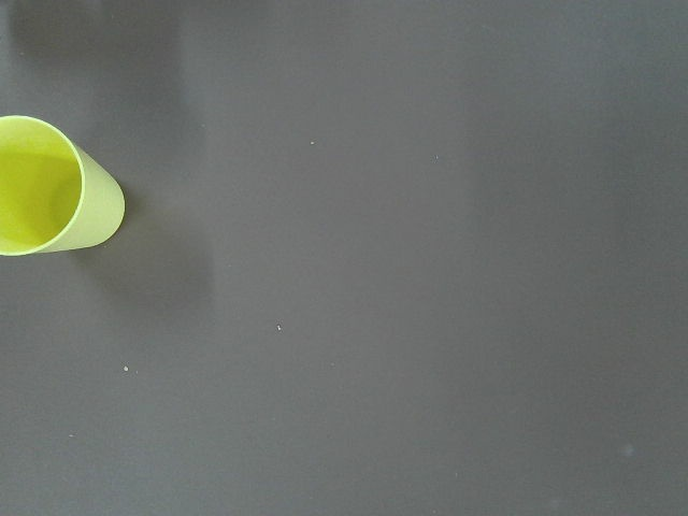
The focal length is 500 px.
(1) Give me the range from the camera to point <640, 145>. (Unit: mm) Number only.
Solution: 366
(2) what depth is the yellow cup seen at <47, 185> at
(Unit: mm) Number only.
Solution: 332
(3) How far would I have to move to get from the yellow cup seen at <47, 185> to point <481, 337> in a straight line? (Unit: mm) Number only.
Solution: 313
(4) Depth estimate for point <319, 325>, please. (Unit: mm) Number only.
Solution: 351
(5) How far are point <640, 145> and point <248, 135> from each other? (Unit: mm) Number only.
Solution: 285
